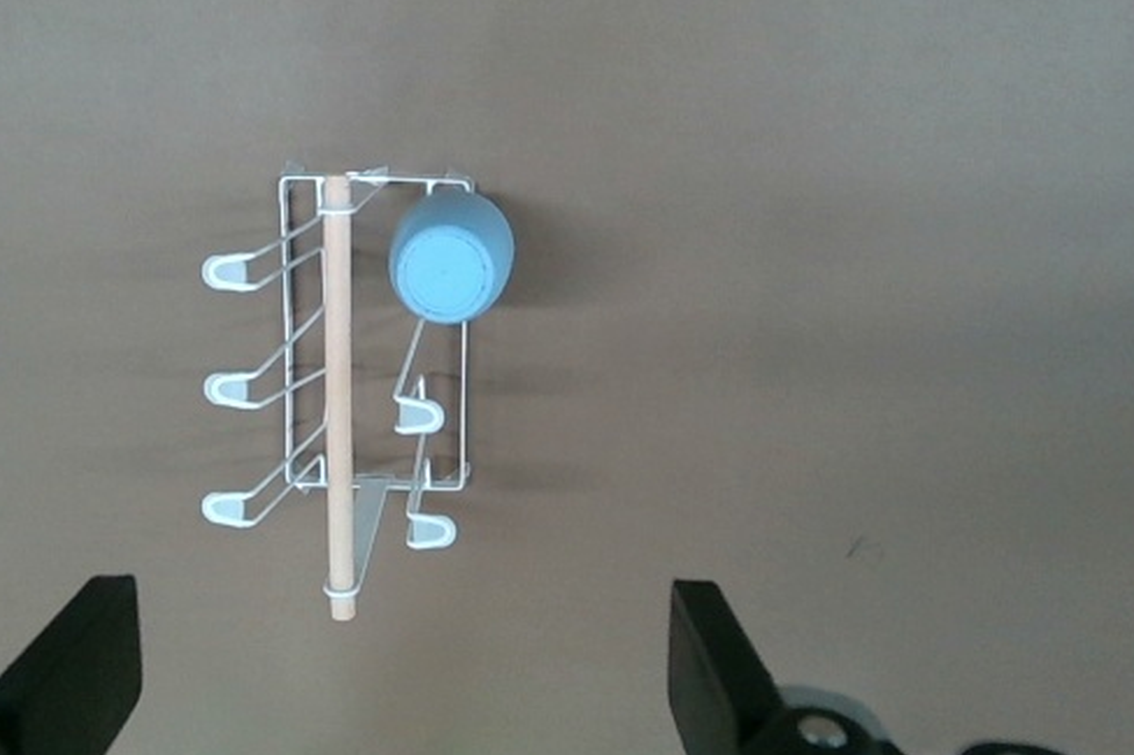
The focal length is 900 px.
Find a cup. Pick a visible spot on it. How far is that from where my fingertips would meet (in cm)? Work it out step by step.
Where the fingertips would meet: pixel (403, 633), depth ≈ 16.4 cm
Cup: pixel (449, 259), depth ≈ 48.0 cm
Forward = object depth − fingertip depth = 48.0 − 16.4 = 31.6 cm
Right of the fingertips ≈ 0.5 cm
Down from the fingertips ≈ -8.0 cm
Total distance = √(forward² + right² + down²) = √(31.6² + 0.5² + (-8.0)²) = 32.6 cm
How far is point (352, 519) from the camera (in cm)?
50.0
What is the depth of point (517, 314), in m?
0.650
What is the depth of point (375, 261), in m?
0.644
